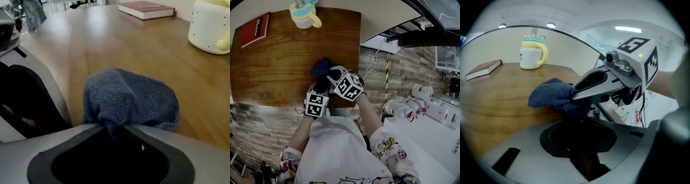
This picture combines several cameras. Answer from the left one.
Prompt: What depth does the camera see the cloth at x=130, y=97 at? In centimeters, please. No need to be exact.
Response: approximately 11 centimeters

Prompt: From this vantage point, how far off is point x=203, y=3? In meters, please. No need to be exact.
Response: approximately 0.19 meters

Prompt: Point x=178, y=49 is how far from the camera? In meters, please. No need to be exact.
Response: approximately 0.26 meters

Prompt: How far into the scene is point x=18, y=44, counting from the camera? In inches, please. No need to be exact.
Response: approximately 4 inches

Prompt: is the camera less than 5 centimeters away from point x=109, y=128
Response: no

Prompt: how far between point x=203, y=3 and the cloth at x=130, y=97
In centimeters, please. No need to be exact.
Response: approximately 26 centimeters

